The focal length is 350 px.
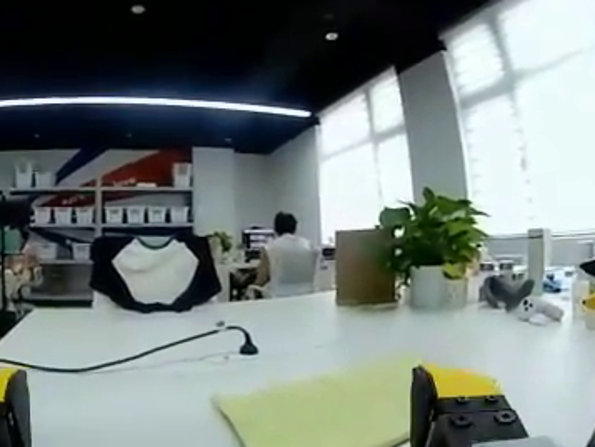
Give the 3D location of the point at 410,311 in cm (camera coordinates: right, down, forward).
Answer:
(35.4, 26.2, 101.3)

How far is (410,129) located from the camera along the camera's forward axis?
3.190m

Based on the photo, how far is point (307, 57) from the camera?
321.0 centimetres

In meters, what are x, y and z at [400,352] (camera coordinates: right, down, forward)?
(0.213, 0.250, 0.641)

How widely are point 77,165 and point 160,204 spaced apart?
1496 mm

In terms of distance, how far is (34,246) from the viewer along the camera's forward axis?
4.043 meters

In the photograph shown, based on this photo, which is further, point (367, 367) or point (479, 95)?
point (479, 95)

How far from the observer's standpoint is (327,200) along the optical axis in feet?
15.170

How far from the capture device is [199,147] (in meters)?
5.376

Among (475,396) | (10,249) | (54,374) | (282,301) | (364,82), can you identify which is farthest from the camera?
(364,82)

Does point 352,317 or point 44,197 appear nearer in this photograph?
point 352,317

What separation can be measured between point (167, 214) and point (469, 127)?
13.799 feet

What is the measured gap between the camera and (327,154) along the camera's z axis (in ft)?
15.088

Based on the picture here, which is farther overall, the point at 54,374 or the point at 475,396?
the point at 54,374

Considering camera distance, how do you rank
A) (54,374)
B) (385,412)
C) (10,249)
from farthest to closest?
(10,249) → (54,374) → (385,412)

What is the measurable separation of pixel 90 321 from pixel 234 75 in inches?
124.92

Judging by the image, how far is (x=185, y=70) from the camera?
3183 millimetres

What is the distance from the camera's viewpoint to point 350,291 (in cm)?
117.3

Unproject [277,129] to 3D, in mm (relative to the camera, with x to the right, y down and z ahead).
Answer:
(-284, -1466, 5347)

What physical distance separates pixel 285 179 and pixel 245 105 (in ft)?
6.073

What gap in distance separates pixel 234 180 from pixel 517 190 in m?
4.275

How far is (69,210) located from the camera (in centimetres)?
435.8

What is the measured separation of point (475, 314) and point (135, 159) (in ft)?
17.154
